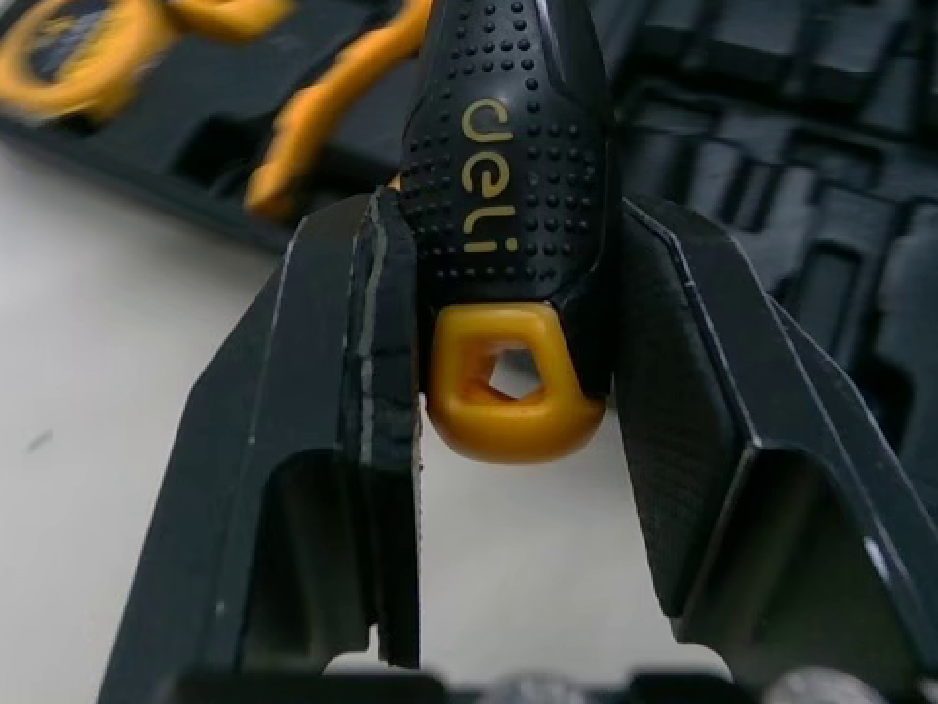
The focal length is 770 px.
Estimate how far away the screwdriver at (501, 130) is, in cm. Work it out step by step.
Actual span ≈ 2.3 cm
Edge pixels: (404, 130), (611, 130)
Apparent span = 611 − 404 = 207 px
Depth = focal length × actual span ÷ apparent span = 770 × 2.3 ÷ 207 = 8.6 cm
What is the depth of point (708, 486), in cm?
6.0
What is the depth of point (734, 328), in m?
0.065
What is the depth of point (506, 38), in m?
0.085
